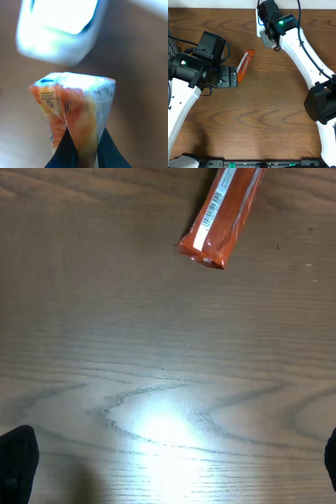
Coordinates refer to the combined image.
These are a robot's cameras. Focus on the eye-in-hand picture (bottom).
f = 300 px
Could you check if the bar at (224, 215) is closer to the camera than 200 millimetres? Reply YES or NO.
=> NO
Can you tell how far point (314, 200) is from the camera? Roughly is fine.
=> 298 millimetres
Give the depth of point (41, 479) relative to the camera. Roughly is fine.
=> 338 millimetres
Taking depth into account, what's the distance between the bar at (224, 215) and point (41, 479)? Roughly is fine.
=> 335 millimetres
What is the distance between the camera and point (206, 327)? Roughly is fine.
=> 316 millimetres
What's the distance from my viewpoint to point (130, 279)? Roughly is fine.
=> 307 millimetres
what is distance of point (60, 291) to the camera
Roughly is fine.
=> 307 millimetres
